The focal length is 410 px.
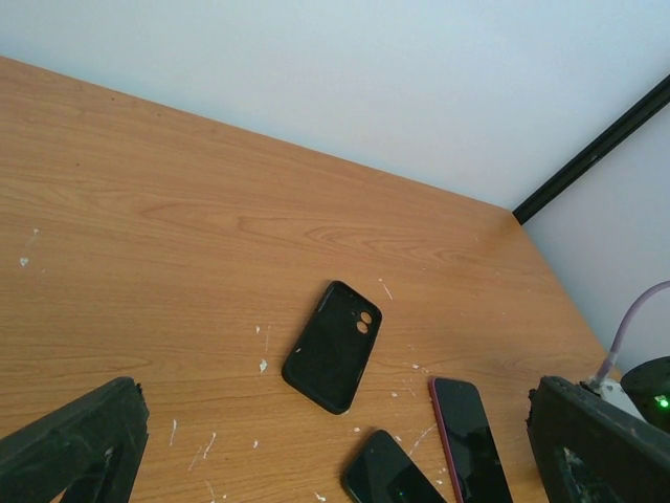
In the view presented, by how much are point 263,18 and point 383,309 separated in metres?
0.392

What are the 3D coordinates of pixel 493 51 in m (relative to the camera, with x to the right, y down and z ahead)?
(0.247, -0.306, 0.620)

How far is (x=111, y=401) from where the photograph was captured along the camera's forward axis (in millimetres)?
81

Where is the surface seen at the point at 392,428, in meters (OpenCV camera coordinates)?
(0.061, 0.177, 0.413)

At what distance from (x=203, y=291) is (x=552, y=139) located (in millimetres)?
747

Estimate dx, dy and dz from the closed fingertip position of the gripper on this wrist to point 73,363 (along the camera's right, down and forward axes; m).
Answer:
(-0.195, 0.048, 0.210)

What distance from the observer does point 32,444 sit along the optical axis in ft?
0.205

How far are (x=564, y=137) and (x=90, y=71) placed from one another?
832mm

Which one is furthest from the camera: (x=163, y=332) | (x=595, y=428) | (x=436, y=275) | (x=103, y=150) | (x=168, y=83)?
(x=436, y=275)

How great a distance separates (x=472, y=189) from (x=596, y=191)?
10.09 inches

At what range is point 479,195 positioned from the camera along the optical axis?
894 mm

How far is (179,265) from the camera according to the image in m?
0.407

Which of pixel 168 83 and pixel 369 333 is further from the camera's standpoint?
pixel 168 83

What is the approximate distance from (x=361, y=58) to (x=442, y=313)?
1.238 ft

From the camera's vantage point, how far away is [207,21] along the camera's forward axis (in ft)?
1.613

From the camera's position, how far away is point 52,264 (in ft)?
1.128

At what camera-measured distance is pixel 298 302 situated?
45.6cm

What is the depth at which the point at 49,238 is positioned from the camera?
0.356m

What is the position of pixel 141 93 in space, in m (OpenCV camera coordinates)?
(-0.253, -0.212, 0.542)

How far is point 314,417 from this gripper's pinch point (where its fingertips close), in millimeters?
306

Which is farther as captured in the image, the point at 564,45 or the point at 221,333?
the point at 564,45

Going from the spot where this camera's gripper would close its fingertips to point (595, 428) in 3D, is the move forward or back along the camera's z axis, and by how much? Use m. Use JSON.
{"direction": "back", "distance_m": 0.025}

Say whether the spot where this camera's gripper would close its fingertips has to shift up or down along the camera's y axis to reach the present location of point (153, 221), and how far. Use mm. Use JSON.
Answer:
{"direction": "up", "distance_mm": 67}

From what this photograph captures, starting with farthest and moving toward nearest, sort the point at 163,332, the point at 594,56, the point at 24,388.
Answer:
the point at 594,56, the point at 163,332, the point at 24,388

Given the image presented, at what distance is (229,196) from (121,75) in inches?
8.32

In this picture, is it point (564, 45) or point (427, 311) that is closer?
point (427, 311)

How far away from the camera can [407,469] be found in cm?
38.0
